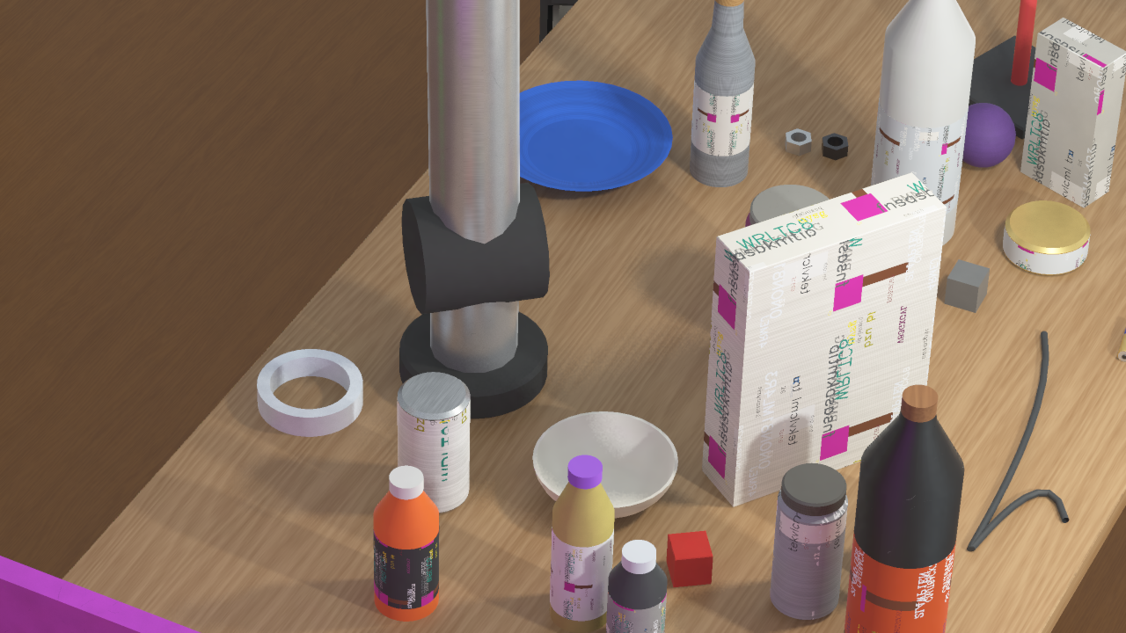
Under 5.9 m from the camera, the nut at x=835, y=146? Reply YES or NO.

YES

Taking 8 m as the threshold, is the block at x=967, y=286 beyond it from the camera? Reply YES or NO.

NO

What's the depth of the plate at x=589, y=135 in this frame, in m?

4.01 m

